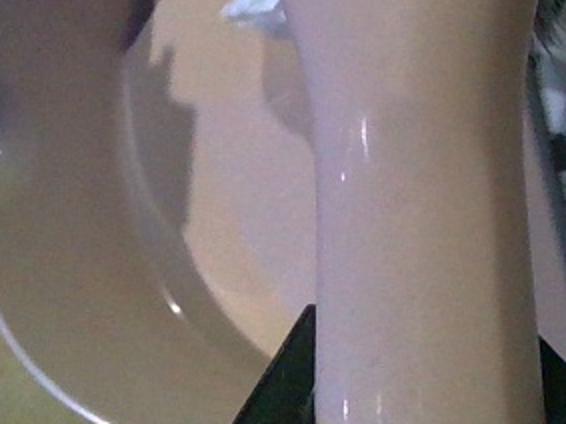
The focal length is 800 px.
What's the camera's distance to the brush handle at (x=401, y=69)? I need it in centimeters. approx. 8.3cm
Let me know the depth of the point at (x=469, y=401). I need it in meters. approx. 0.075m
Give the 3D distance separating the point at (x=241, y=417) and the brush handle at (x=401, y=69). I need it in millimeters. approx. 39mm
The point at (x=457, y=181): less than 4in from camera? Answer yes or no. yes
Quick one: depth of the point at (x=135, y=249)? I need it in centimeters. approx. 27.4cm
